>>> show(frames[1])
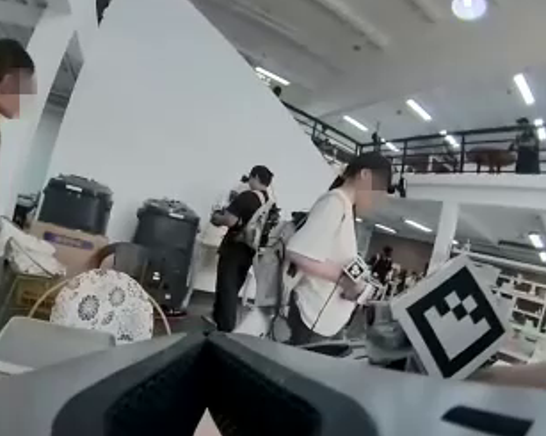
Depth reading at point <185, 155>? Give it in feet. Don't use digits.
Nine feet.
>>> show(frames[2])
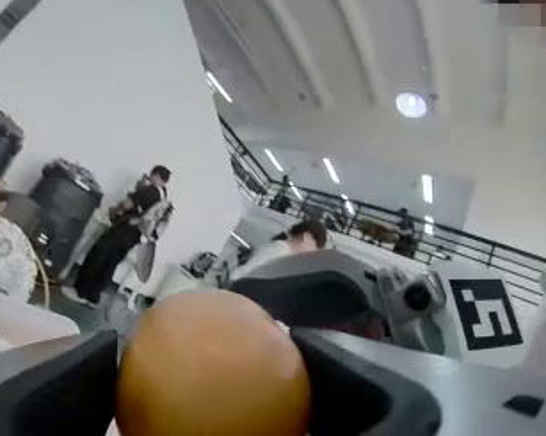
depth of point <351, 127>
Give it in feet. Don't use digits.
Twenty-two feet.
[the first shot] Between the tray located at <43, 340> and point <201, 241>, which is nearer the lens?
The tray located at <43, 340>.
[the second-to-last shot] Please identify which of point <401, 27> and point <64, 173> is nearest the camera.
Point <64, 173>.
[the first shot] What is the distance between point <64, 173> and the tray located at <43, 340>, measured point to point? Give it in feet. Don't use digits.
Seven feet.
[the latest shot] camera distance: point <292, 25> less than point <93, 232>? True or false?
False.
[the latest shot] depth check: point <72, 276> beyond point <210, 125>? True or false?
False.
